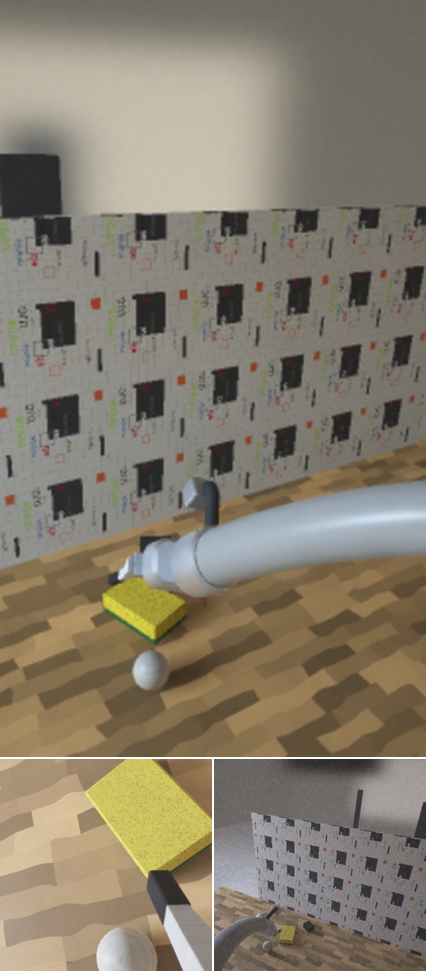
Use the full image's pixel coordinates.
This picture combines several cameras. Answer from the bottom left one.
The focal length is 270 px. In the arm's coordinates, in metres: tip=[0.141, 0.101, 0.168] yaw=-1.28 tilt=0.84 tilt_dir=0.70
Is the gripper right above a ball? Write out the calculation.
Ball: pixel (126, 959)
Where the gripper would land if lowered vertically: (130, 904)
Error right in the picture ≈ 0.005 m
Error up in the picture ≈ -0.037 m
Picture right, in the arm's axes = (cos(yaw), sin(yaw)) = (cos(-1.28), sin(-1.28)) = (0.287, -0.958)
Picture up, in the arm's axes = (-sin(yaw), cos(yaw)) = (0.958, 0.287)
Move = error right * picture right + error up * picture up = 0.005 * (0.287, -0.958) + (-0.037) * (0.958, 0.287) = (-0.034, -0.015) m
Goal = tip + move = (0.141, 0.101) + (-0.034, -0.015) = (0.107, 0.086) m
Length of the move = sqrt((-0.034)^2 + (-0.015)^2) = 0.037 m
Lined up (within 0.02 m)? 0.037 >= 0.02, so no
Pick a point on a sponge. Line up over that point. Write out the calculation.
Sponge: pixel (152, 814)
Where the gripper would land if lowered vertically: (130, 904)
Error right in the picture ≈ 0.028 m
Error up in the picture ≈ 0.061 m
Picture right, in the arm's axes = (cos(yaw), sin(yaw)) = (cos(-1.28), sin(-1.28)) = (0.287, -0.958)
Picture up, in the arm's axes = (-sin(yaw), cos(yaw)) = (0.958, 0.287)
Move = error right * picture right + error up * picture up = 0.028 * (0.287, -0.958) + 0.061 * (0.958, 0.287) = (0.066, -0.009) m
Goal = tip + move = (0.141, 0.101) + (0.066, -0.009) = (0.207, 0.092) m
Length of the move = sqrt(0.066^2 + (-0.009)^2) = 0.067 m
Already lined up (within 0.02 m)? 0.067 >= 0.02, so no
